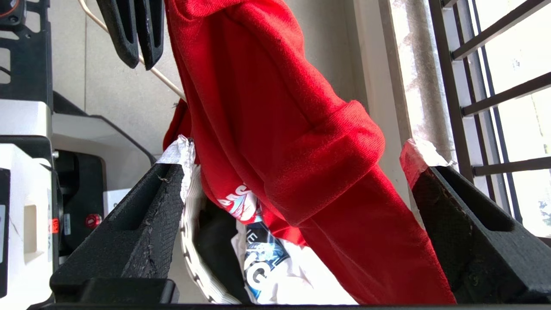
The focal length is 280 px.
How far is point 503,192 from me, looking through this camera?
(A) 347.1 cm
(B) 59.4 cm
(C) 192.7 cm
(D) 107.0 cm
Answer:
B
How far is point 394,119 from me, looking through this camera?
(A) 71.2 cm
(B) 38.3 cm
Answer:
A
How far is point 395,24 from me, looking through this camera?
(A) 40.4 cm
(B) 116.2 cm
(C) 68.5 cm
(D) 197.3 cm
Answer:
C
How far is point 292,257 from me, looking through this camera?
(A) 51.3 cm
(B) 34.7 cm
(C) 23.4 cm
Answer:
A
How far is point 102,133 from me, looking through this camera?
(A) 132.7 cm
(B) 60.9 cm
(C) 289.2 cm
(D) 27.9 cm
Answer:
B
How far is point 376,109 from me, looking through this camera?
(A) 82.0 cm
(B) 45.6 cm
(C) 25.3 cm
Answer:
A
